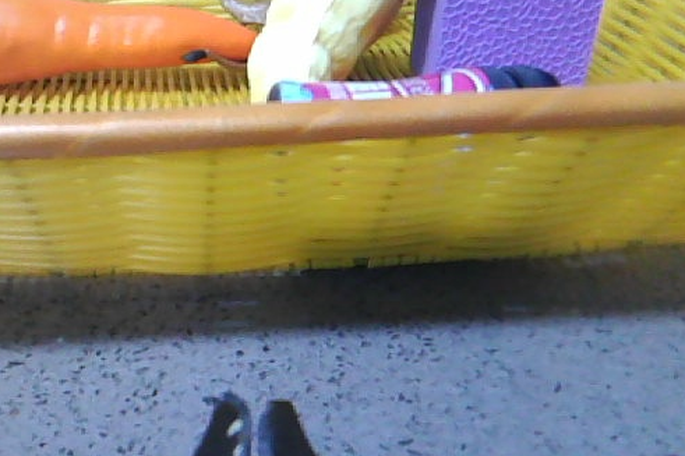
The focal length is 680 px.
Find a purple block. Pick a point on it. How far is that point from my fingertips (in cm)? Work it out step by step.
Where the fingertips would meet: at (253, 449), depth ≈ 11.7 cm
Purple block: at (509, 7), depth ≈ 26.5 cm
Forward = object depth − fingertip depth = 26.5 − 11.7 = 14.8 cm
Right of the fingertips ≈ 9.9 cm
Down from the fingertips ≈ -13.1 cm
Distance = √(forward² + right² + down²) = √(14.8² + 9.9² + (-13.1)²) = 22.1 cm
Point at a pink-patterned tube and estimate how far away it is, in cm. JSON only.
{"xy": [412, 84], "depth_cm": 20.0}
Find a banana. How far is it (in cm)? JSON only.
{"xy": [335, 7], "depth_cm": 27.3}
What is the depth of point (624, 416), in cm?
17.1
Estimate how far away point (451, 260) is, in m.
0.208
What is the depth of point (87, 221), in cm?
16.8
